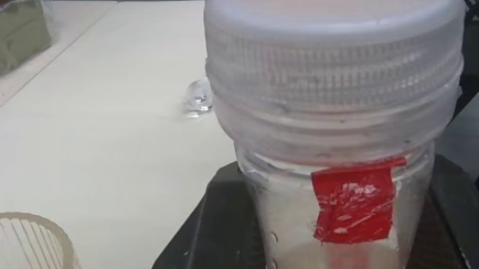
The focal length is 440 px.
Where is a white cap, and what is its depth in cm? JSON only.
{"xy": [288, 76], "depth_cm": 5.3}
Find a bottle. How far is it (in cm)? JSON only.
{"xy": [344, 157], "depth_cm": 5.7}
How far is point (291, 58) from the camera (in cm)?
5.3
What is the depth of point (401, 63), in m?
0.05
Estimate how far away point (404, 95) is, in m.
0.06
